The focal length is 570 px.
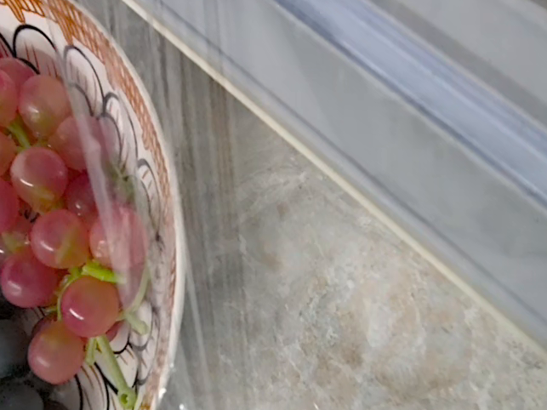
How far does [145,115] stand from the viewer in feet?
0.61

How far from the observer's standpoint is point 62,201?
0.20 metres

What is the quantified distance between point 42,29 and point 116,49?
0.05 metres

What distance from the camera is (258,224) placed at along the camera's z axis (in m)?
0.21

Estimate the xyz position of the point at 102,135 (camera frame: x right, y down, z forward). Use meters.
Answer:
(-0.061, -0.022, 0.205)

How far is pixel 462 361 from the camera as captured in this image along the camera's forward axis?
179 mm

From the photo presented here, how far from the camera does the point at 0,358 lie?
19.3cm

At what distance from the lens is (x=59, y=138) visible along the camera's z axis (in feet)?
0.67

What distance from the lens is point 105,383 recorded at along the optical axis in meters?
0.21

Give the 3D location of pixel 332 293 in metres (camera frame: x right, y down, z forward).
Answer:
(0.019, 0.029, 0.195)

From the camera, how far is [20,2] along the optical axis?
0.21 meters

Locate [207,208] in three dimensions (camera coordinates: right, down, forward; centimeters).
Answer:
(-2.5, 0.3, 21.3)

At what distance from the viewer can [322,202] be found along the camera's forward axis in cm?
20.0

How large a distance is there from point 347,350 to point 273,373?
0.03 meters

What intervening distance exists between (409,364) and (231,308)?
6.5 cm
